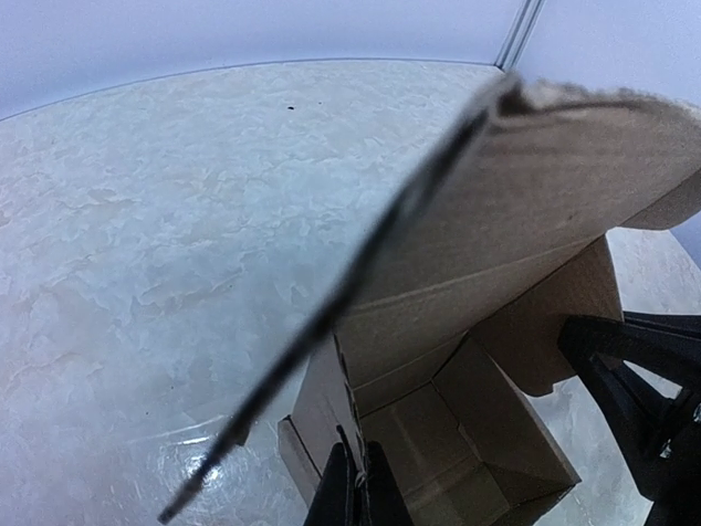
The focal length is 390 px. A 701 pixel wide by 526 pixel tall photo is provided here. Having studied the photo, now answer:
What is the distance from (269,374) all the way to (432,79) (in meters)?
0.49

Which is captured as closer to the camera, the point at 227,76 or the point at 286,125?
the point at 286,125

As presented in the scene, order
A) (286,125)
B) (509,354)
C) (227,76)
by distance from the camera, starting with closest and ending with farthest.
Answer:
(509,354) < (286,125) < (227,76)

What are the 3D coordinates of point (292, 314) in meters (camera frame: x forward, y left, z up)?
(0.252, 0.038, -0.034)

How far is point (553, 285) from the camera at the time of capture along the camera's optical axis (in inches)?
5.56

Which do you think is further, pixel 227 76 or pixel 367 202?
pixel 227 76

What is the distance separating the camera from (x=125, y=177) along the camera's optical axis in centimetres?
29.7

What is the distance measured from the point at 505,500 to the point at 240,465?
15.9 cm

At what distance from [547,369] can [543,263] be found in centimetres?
7.5

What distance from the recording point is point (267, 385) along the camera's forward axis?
0.22m

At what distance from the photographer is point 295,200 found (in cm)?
31.6

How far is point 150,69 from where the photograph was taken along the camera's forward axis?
42.3 cm

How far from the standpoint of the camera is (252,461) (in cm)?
19.0

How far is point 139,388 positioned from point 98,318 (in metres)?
0.06

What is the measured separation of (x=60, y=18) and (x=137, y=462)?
0.47m

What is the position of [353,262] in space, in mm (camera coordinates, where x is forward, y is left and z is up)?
(288, -2, 0)

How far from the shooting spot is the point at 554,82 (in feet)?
2.04

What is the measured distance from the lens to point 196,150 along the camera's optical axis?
332 millimetres

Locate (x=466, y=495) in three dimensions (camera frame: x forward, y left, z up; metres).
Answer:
(0.198, -0.069, -0.139)

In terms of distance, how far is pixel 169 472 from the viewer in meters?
0.17

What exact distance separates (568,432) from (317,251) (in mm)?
229

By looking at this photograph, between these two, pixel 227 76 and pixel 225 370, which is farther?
pixel 227 76

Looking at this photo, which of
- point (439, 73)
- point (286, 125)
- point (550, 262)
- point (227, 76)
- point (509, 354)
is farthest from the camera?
point (439, 73)
